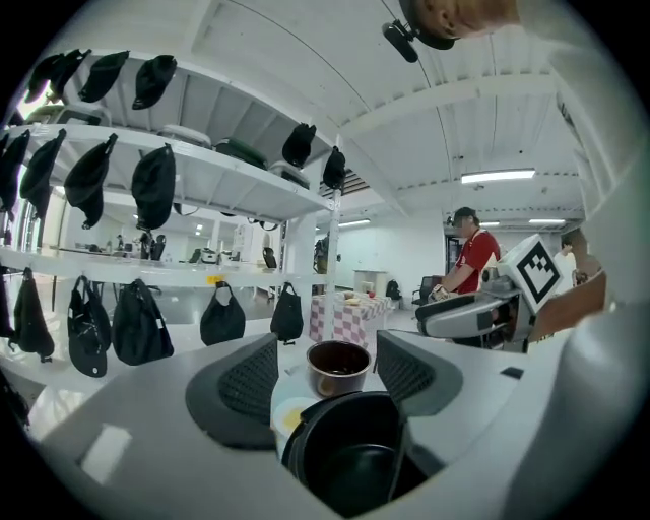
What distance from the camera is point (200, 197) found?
74.7 cm

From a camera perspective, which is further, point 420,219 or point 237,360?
point 420,219

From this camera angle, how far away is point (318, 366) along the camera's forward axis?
1.643 feet

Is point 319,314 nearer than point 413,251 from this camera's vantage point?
Yes

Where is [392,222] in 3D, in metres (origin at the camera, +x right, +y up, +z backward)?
(1.887, 1.018, -4.158)

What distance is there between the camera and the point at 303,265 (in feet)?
4.155

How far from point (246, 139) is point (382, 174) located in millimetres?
2544

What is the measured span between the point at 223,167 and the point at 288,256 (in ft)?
2.856

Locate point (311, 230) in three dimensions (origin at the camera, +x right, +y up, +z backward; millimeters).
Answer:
(-134, 243, -1301)

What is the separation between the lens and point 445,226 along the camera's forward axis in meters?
3.681

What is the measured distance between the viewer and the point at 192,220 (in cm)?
390.2

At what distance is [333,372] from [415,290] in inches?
138.05

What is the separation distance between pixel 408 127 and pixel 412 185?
156.6 centimetres

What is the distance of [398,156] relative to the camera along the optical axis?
6.782 ft

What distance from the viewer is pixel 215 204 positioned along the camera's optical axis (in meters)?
0.871

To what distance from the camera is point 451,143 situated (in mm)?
1470

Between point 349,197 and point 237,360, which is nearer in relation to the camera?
point 237,360

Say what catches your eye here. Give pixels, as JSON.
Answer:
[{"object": "cooker", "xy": [349, 462]}]
